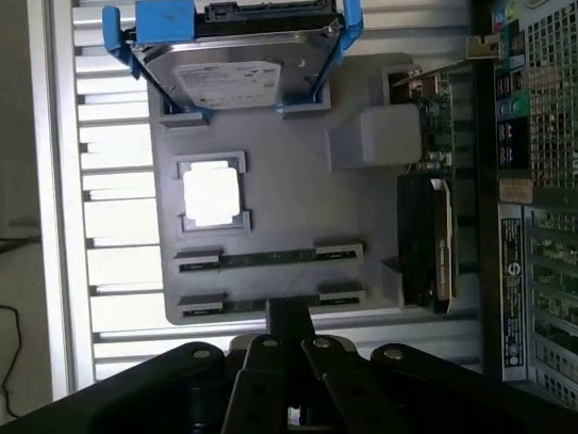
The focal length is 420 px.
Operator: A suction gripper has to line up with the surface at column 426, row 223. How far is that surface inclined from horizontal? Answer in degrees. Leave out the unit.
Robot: 80
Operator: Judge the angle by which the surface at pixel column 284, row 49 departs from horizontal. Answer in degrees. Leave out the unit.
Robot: 86
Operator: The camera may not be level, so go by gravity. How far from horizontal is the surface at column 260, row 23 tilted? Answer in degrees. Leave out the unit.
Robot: 2
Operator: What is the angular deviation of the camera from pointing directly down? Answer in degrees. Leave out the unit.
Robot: 7
